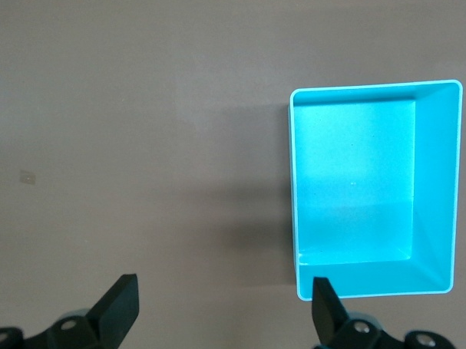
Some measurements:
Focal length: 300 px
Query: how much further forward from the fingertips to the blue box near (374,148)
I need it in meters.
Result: 0.364 m
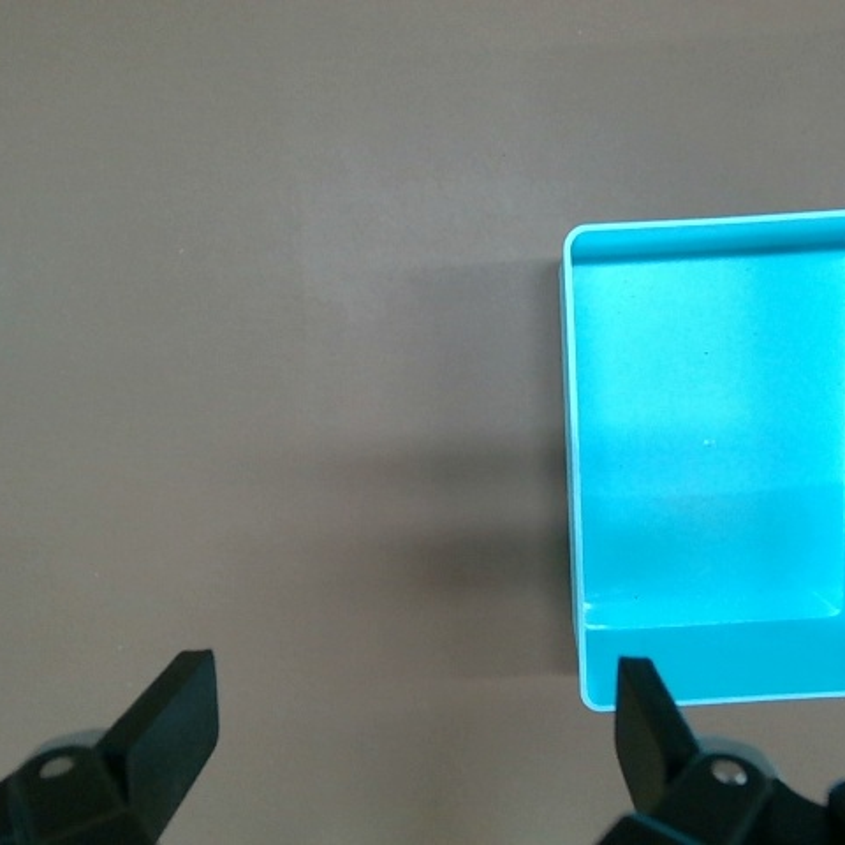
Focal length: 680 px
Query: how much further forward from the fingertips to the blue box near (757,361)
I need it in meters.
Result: 0.364 m
